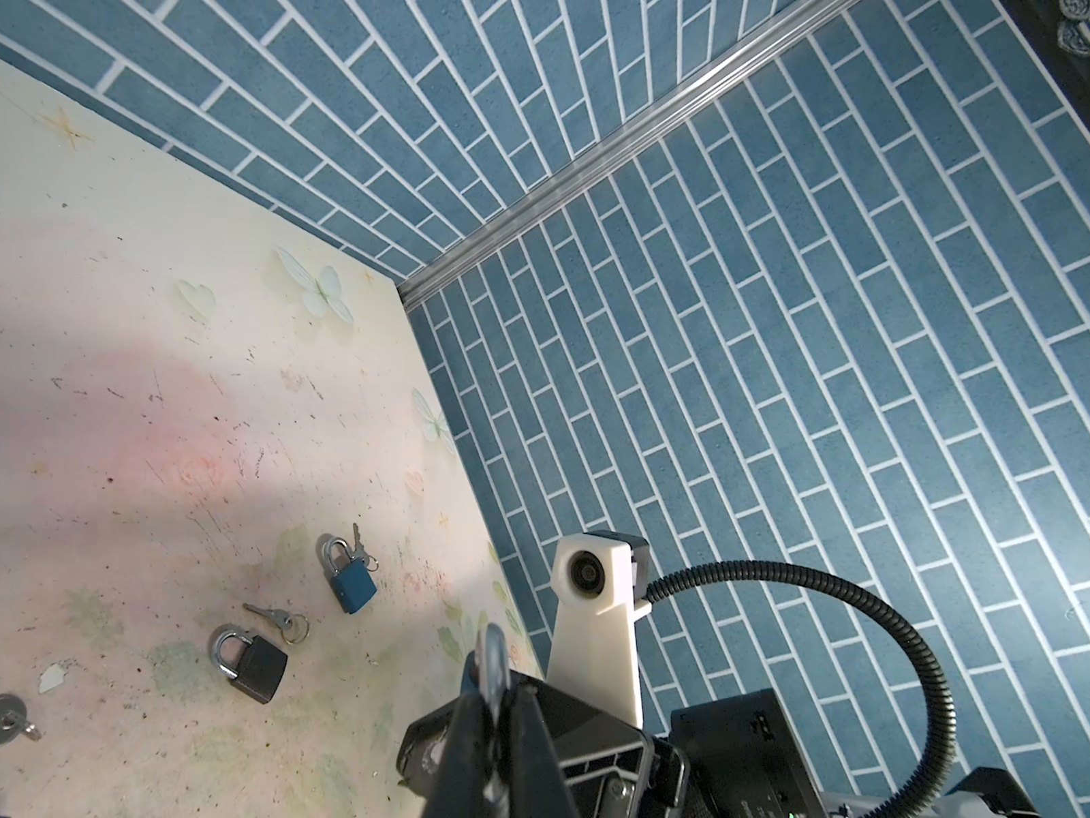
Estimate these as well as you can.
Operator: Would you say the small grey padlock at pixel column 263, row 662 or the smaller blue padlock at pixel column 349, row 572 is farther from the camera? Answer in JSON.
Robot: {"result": "smaller blue padlock"}
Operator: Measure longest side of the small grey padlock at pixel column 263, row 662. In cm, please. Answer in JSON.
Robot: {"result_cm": 5.2}
